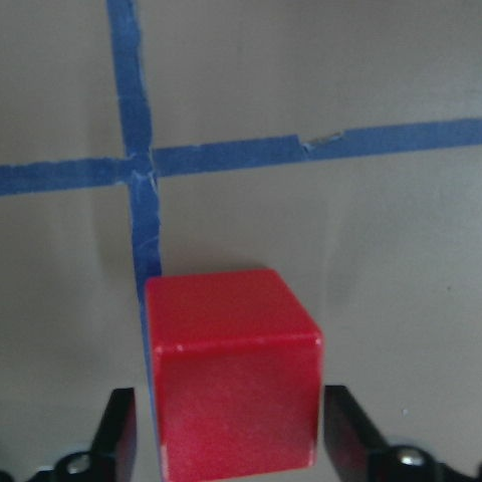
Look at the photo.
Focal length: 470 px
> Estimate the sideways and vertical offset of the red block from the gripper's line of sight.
0.1 cm right and 3.1 cm up
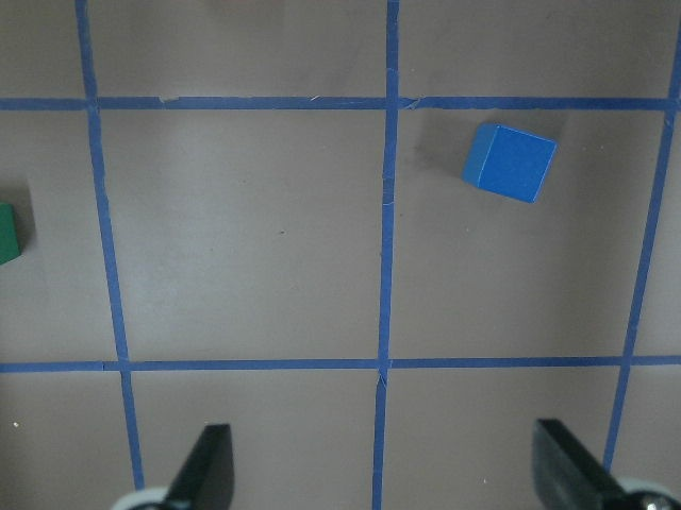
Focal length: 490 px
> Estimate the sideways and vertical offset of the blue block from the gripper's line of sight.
11.2 cm right and 10.5 cm up
